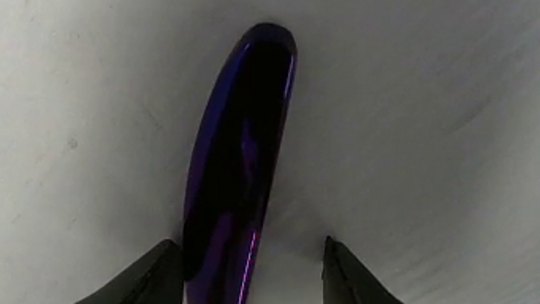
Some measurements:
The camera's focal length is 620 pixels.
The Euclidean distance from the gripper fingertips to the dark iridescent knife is 40 mm.
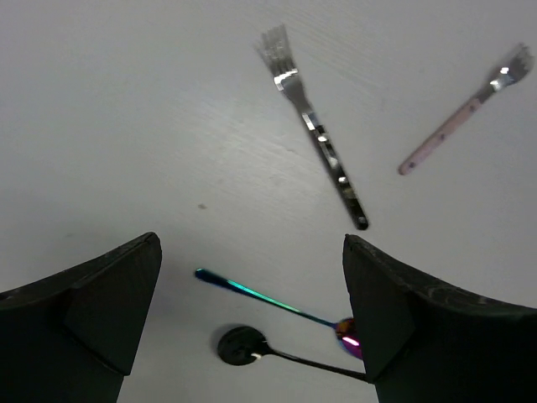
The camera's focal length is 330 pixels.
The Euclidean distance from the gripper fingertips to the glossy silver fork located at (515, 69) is 396 mm.
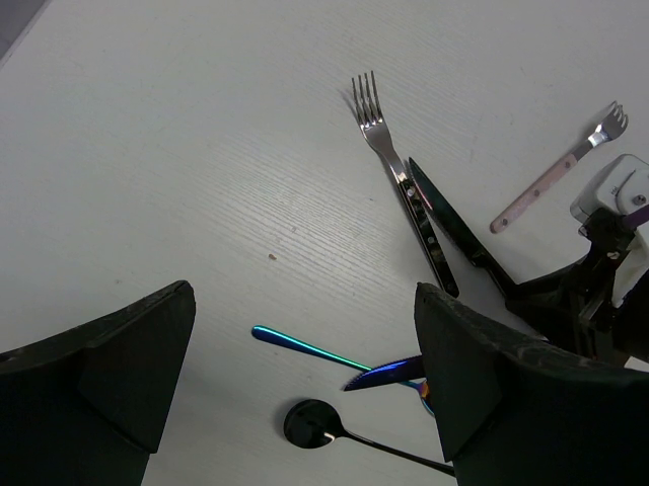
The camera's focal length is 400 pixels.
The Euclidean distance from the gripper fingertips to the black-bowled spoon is 206 mm.
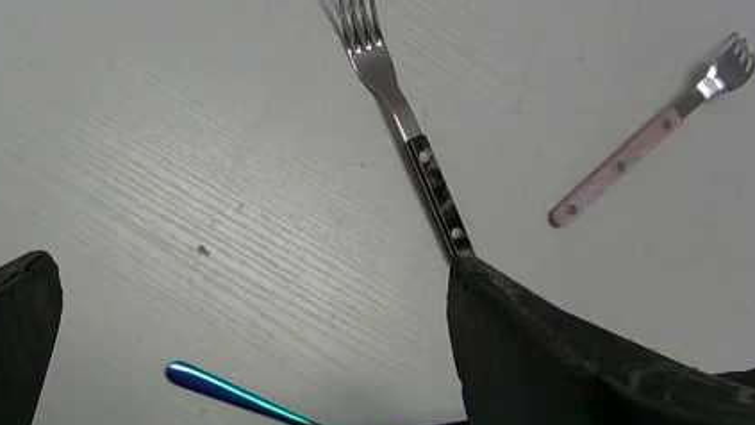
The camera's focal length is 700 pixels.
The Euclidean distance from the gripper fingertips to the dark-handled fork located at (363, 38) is 282 mm.
